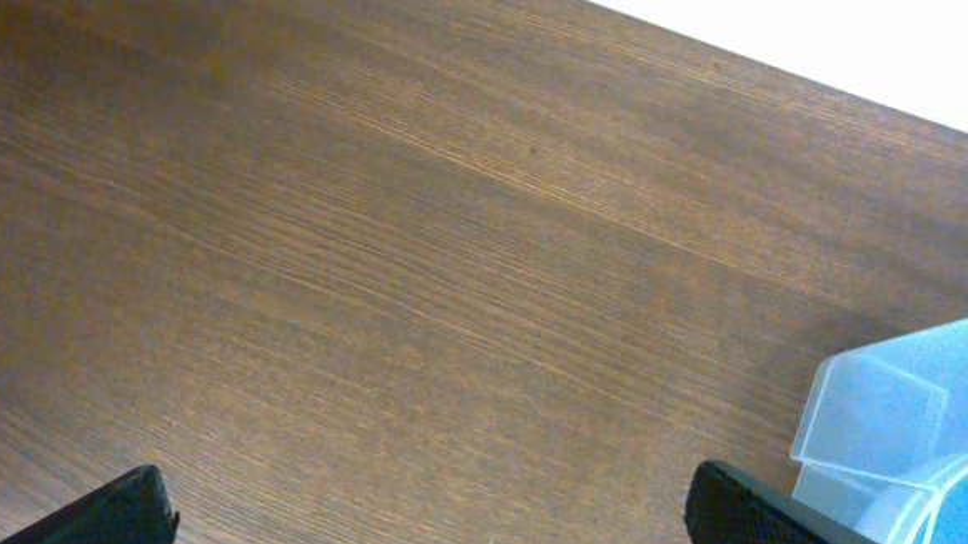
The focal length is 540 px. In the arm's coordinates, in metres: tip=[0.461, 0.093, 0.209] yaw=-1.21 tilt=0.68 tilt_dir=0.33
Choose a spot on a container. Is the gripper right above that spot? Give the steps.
Container: pixel (880, 443)
Spot straight below the gripper: (423, 448)
Gap right in the image ≈ 0.260 m
Gap up in the image ≈ 0.004 m
Image right, in the arm's axes = (cos(yaw), sin(yaw)) = (cos(-1.21), sin(-1.21)) = (0.353, -0.936)
Image up, in the arm's axes = (-sin(yaw), cos(yaw)) = (0.936, 0.353)
Move = gap right × image right + gap up × image up = 0.260 × (0.353, -0.936) + 0.004 × (0.936, 0.353) = (0.096, -0.242) m
Goal = tip + move = (0.461, 0.093) + (0.096, -0.242) = (0.557, -0.149) m
Length of the move = √(0.096² + (-0.242)²) = 0.260 m
Lined up (within 0.02 m)? 0.260 ≥ 0.02, so no
